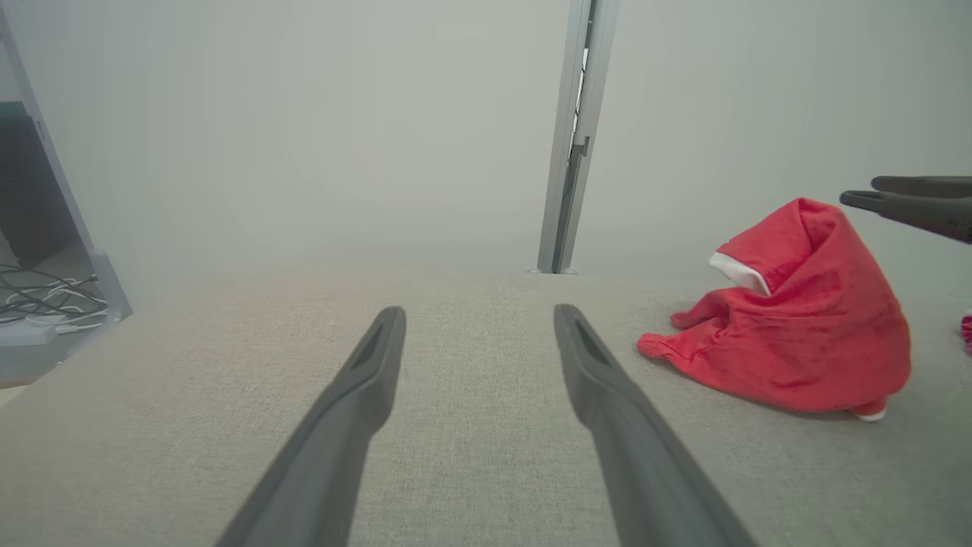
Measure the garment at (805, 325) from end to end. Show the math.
True size ≈ 13.4 cm
Edge pixels: (744, 397), (870, 252)
Size in pixels = sqrt((870 - 744)^2 + (397 - 252)^2) = 192 px
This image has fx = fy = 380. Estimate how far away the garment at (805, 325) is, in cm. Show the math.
Depth = focal length * true size / size in pixels = 380 * 13.4 / 192 = 26.5 cm
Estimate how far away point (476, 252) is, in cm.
76.6
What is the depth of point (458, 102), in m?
0.630
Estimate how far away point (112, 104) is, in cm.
63.6
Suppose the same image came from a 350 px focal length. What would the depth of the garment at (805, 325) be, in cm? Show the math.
Depth = focal length * true size / size in pixels = 350 * 13.4 / 192 = 24.4 cm
